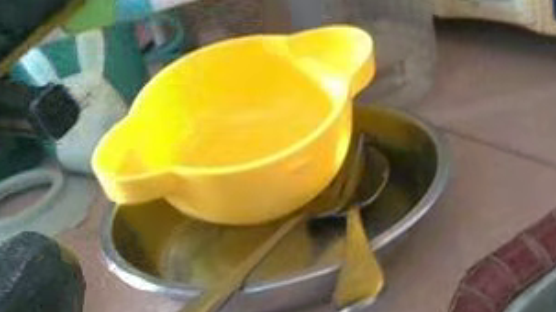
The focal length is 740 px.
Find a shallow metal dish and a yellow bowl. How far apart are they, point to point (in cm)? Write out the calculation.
Shallow metal dish: pixel (158, 250), depth ≈ 33.9 cm
Yellow bowl: pixel (235, 134), depth ≈ 35.9 cm
Difference across the image ≈ 6.5 cm
Depth difference = 35.9 − 33.9 = 2.0 cm
Distance = √(difference across the image² + depth difference²) = √(6.5² + 2.0²) = 6.8 cm
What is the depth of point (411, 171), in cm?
33.6
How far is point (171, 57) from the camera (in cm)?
45.3
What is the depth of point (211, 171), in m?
0.306
